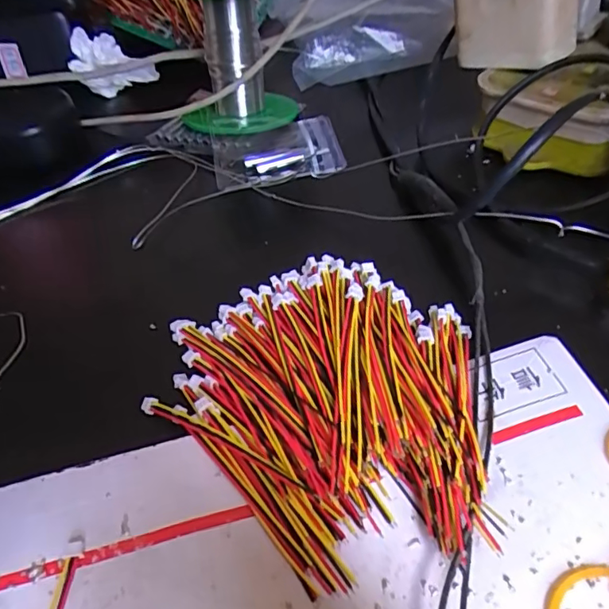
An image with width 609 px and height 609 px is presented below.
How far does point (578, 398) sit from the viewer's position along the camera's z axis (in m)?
0.17

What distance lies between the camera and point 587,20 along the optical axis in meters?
0.27

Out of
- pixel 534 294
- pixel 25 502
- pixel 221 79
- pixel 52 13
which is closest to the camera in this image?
pixel 25 502

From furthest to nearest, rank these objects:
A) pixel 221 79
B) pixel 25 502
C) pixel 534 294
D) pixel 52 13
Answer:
pixel 52 13 → pixel 221 79 → pixel 534 294 → pixel 25 502

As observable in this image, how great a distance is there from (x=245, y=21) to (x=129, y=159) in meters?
0.10

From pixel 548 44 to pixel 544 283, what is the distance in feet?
0.38

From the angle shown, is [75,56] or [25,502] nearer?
[25,502]

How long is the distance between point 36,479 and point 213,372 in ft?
0.21

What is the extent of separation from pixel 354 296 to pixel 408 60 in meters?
0.20

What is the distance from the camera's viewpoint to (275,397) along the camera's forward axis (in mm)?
180

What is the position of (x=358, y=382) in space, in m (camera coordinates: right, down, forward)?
(0.017, 0.025, 0.169)

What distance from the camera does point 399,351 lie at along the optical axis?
0.18m

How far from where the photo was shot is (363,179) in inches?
11.13

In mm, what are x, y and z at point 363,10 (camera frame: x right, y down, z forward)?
(32, -158, 291)

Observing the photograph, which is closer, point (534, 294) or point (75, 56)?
point (534, 294)

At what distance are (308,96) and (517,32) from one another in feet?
0.41

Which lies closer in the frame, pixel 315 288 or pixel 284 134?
pixel 315 288

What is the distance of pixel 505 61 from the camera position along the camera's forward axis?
25.9cm

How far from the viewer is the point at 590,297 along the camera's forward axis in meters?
0.21

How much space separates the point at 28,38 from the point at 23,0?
2.9 cm

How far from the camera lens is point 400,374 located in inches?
6.75

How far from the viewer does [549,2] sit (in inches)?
9.14

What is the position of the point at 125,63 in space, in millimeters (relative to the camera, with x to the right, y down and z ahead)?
(-106, -143, 322)
